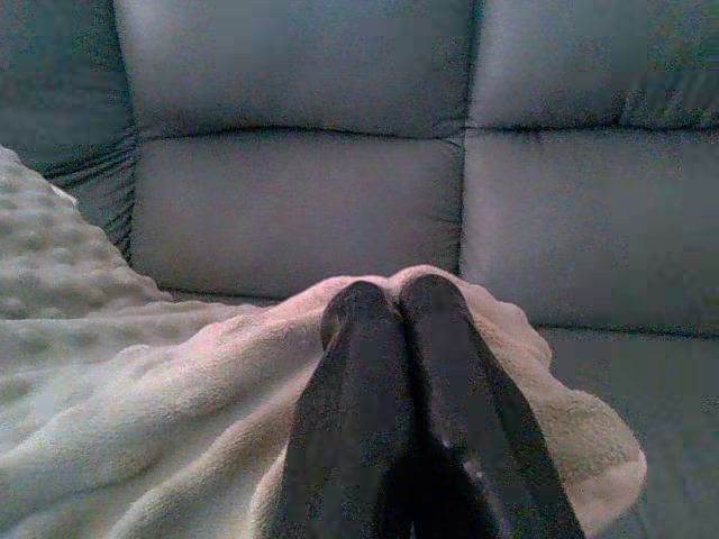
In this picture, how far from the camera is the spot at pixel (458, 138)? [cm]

About 66.9 centimeters

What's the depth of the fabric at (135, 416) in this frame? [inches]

About 3.8 inches

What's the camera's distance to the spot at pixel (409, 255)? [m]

About 0.677 meters

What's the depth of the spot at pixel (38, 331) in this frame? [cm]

About 14.3 centimeters

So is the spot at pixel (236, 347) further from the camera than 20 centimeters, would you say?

No

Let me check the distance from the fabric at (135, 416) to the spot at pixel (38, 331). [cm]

About 7.3 centimeters

